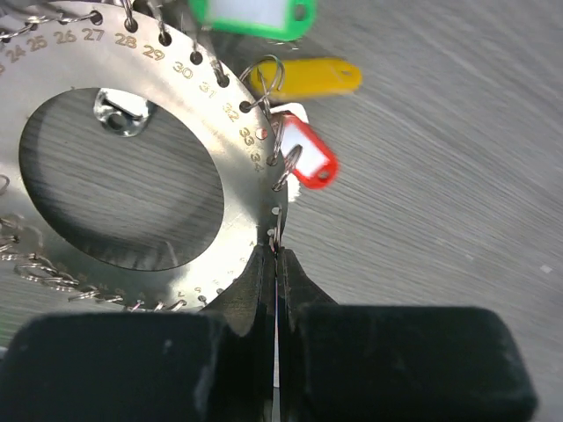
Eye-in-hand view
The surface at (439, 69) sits 162 millimetres from the camera.
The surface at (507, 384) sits 30 millimetres from the camera.
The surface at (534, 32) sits 161 millimetres from the camera.
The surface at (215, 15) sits 130 millimetres from the camera.
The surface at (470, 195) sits 208 millimetres from the camera.
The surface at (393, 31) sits 149 millimetres from the camera.
